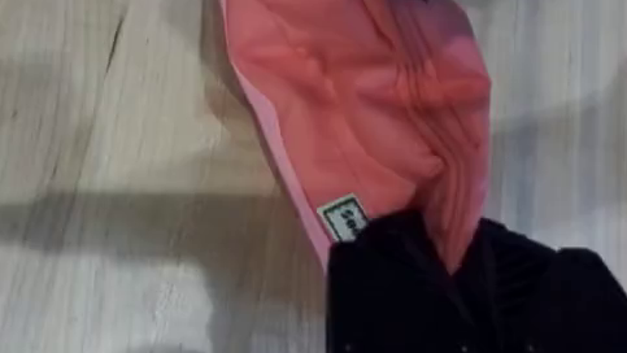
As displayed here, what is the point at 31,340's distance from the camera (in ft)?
0.677

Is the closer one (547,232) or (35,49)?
(35,49)

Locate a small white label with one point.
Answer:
(347,219)

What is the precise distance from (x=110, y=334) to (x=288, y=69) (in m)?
0.143

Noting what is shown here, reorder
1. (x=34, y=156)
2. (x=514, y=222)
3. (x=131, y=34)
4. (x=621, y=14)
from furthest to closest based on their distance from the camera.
(x=621, y=14) → (x=514, y=222) → (x=131, y=34) → (x=34, y=156)

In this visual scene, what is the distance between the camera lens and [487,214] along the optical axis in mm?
278

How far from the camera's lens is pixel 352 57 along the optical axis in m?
0.193

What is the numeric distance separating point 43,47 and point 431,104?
0.185m

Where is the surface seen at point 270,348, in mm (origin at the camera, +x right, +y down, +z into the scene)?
(-21, 85, 231)

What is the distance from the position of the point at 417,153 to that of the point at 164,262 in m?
0.130

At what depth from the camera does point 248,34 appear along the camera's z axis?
0.658 ft

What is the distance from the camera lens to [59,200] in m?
0.219

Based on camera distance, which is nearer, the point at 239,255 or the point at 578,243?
the point at 239,255

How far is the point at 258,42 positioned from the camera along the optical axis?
20.0cm

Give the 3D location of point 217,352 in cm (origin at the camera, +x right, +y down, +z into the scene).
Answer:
(-4.6, 8.4, 22.5)

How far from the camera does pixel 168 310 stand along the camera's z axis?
0.223 m

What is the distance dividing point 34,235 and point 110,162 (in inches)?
1.81

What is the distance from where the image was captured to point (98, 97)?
0.232 m
